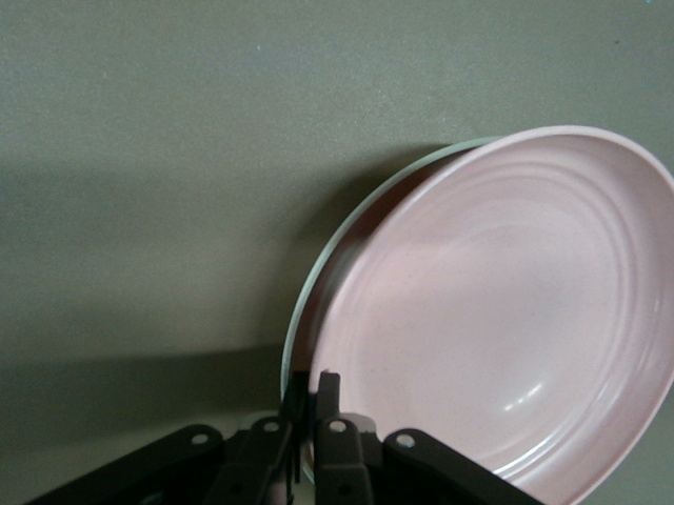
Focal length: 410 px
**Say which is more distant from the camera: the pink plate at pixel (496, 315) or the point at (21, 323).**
The pink plate at pixel (496, 315).

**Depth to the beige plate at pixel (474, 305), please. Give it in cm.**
18.4 centimeters.

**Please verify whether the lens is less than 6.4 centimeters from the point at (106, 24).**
No.

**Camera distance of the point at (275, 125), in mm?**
160 millimeters.

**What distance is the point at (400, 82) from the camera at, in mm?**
171 millimeters.

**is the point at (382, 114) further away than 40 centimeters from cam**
No.

